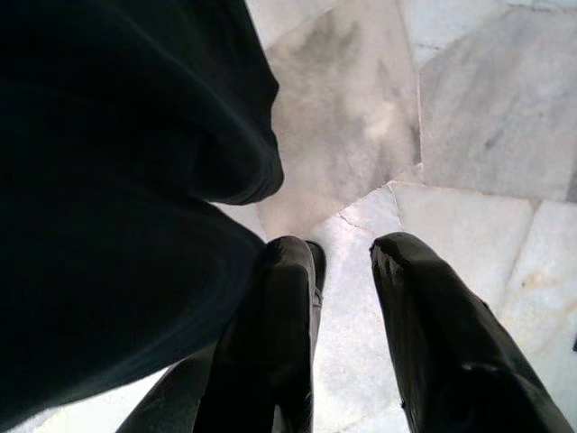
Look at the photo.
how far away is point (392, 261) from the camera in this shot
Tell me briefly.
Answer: Around 8.3 cm.
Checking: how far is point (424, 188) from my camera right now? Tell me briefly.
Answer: Somewhere near 63.9 cm.
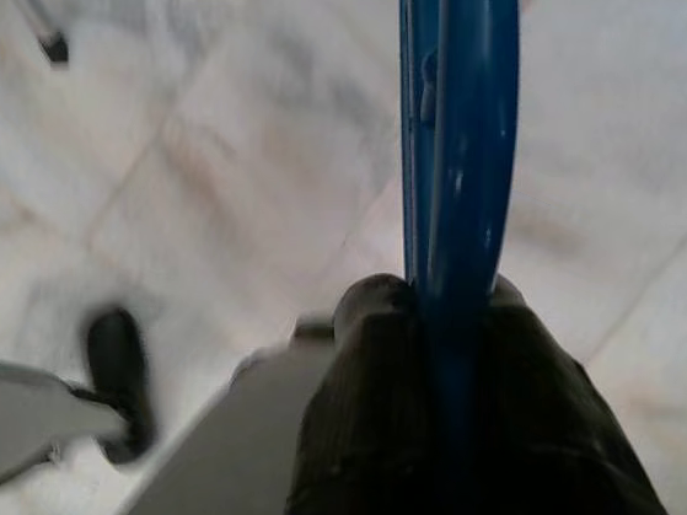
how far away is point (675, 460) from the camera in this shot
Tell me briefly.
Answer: Around 63.6 cm.
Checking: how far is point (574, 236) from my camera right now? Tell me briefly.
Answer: Somewhere near 61.2 cm.
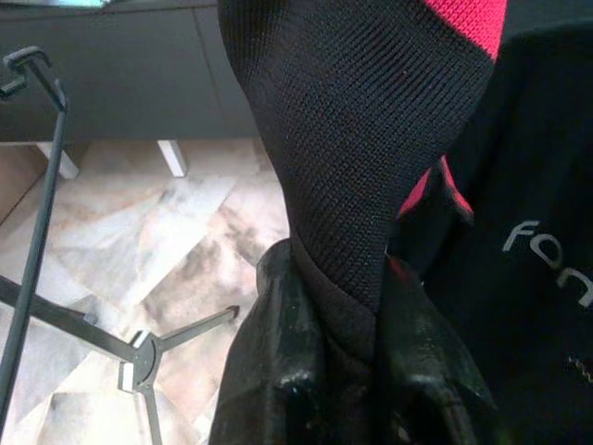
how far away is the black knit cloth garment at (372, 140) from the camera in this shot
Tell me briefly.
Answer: Around 6.1 cm.
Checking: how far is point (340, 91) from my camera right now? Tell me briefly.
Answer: Somewhere near 6.2 cm.
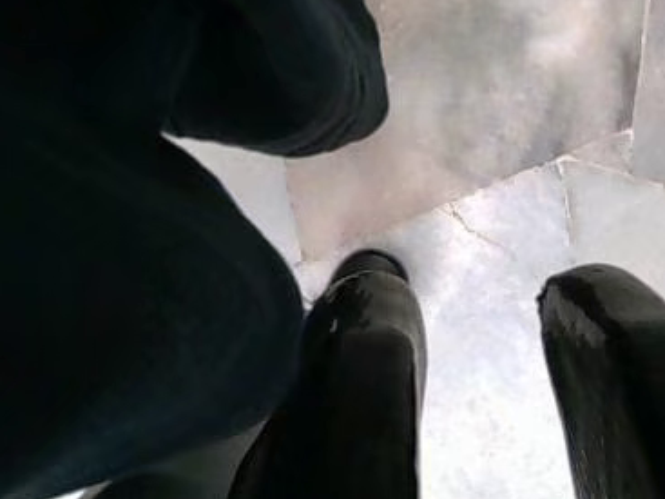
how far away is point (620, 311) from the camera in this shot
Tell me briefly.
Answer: Around 7.8 cm.
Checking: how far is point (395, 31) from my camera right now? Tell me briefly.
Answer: Somewhere near 62.0 cm.
